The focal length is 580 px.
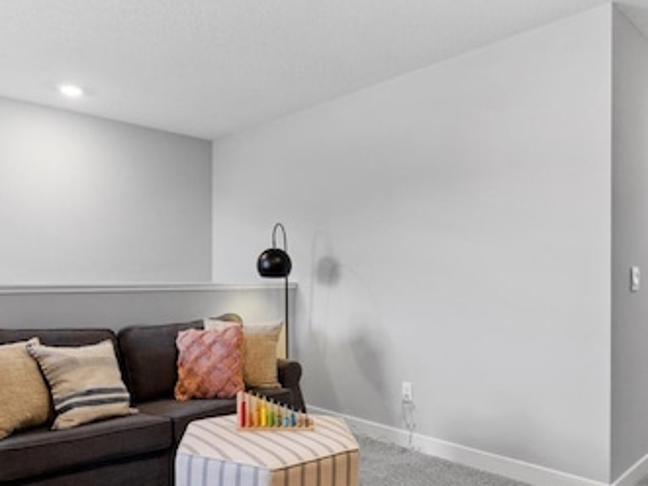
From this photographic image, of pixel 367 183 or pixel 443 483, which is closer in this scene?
pixel 443 483

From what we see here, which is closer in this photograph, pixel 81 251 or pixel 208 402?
pixel 208 402

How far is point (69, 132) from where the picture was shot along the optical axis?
4.52m

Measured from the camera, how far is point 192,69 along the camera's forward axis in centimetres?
369

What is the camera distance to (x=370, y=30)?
3.13 m

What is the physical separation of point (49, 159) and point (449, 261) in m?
3.09

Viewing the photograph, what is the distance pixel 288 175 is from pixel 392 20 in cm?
182

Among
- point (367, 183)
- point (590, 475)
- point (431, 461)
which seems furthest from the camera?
point (367, 183)

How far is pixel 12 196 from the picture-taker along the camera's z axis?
4.21 metres

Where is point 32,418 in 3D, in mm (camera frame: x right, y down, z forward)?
(-1285, 774, 2471)

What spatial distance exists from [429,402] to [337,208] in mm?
1499

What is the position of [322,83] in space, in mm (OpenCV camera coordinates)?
(-18, -1062, 3950)

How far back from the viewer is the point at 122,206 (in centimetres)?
483

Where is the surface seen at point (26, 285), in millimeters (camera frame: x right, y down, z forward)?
(-1619, 234, 3092)

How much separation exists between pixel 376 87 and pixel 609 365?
7.37 feet

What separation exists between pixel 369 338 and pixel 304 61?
1.82 metres

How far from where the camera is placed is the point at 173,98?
4.26m

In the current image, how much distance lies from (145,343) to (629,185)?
2733 millimetres

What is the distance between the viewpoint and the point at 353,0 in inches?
111

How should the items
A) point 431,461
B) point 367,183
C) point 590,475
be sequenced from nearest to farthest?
1. point 590,475
2. point 431,461
3. point 367,183

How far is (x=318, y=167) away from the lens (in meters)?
4.35

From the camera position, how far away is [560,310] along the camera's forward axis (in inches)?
115

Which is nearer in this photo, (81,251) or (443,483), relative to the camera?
(443,483)
